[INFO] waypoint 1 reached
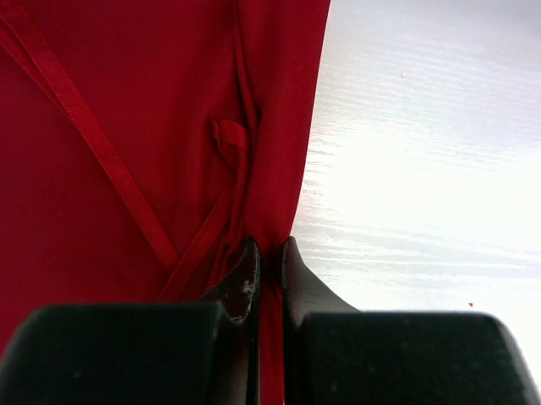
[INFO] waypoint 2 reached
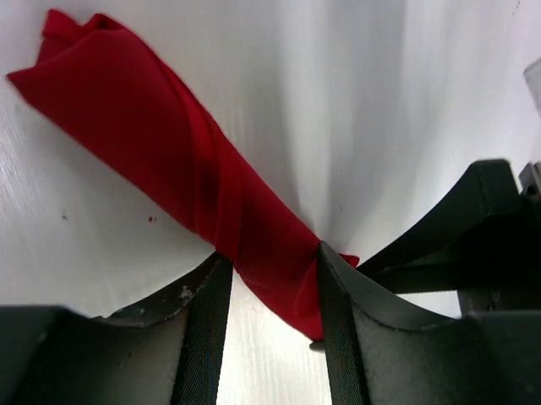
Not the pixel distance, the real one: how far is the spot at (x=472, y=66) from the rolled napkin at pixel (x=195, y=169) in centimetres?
roughly 20.4 cm

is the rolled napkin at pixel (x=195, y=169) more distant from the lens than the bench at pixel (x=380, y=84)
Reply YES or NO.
NO

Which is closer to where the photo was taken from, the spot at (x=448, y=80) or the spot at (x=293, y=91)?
the spot at (x=293, y=91)

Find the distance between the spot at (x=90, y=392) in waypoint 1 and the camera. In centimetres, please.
roughly 2.9 cm

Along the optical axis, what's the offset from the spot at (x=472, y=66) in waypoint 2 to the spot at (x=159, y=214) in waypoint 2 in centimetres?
roughly -8.8 cm

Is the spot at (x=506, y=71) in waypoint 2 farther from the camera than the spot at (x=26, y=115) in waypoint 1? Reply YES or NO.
YES

